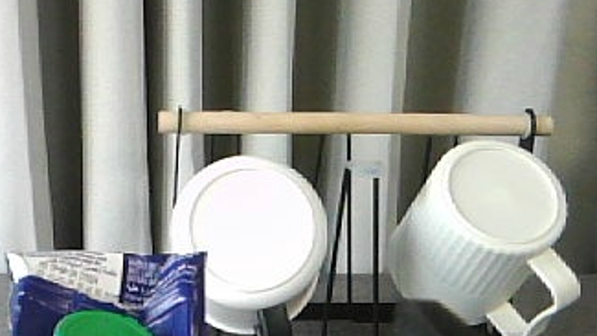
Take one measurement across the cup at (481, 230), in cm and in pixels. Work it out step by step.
Real size ≈ 9.0 cm
Edges: (413, 202), (570, 268)
Size in the image = sqrt((570 - 413)^2 + (268 - 202)^2) = 170 px
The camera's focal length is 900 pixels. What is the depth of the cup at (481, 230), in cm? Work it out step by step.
Distance = focal length * real size / size in the image = 900 * 9.0 / 170 = 47.6 cm
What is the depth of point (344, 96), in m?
0.696
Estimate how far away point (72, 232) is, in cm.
74.7
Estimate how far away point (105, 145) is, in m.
0.696
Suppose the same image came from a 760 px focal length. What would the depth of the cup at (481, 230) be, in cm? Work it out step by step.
Distance = focal length * real size / size in the image = 760 * 9.0 / 170 = 40.2 cm
